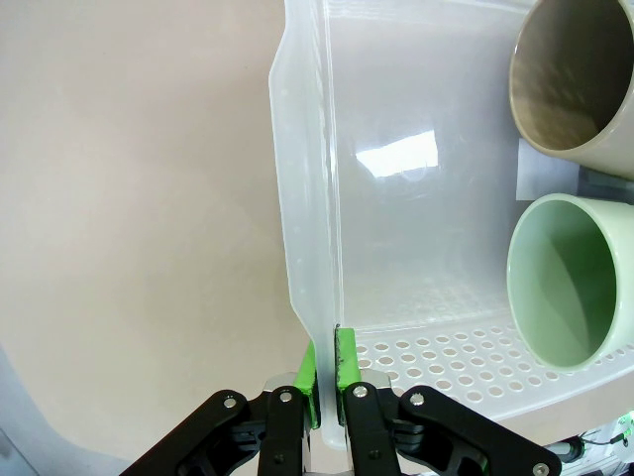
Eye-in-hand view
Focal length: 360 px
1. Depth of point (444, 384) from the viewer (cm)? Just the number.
16
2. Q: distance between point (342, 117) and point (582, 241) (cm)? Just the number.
15
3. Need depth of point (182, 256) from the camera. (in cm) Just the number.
23
